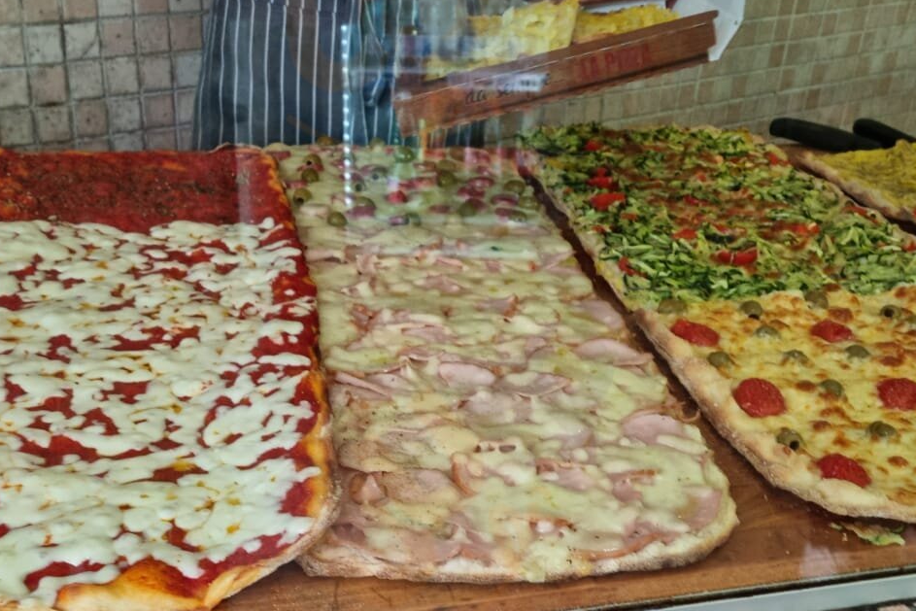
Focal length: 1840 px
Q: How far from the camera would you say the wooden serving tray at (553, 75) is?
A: The wooden serving tray at (553, 75) appears at a camera distance of 4.7 feet.
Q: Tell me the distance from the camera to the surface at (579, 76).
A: The distance between the lens and the surface at (579, 76) is 4.7 feet.
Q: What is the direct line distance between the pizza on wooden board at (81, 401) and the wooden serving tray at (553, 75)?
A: As the crow flies, the pizza on wooden board at (81, 401) to the wooden serving tray at (553, 75) is 1.4 feet.
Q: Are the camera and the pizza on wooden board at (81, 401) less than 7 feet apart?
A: Yes.
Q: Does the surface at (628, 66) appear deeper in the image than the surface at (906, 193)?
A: No.
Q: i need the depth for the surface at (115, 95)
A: Looking through the camera, the surface at (115, 95) is about 4.3 feet away.
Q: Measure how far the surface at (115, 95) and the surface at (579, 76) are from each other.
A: The distance separating the surface at (115, 95) and the surface at (579, 76) is roughly 1.2 feet.
